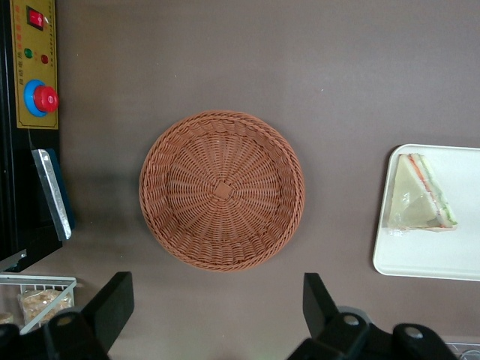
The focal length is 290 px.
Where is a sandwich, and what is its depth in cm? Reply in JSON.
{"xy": [421, 206], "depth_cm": 55.0}
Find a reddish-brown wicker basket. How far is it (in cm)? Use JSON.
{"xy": [222, 189], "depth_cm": 55.4}
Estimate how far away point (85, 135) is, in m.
0.55
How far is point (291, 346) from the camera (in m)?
0.63
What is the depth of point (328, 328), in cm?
10.0
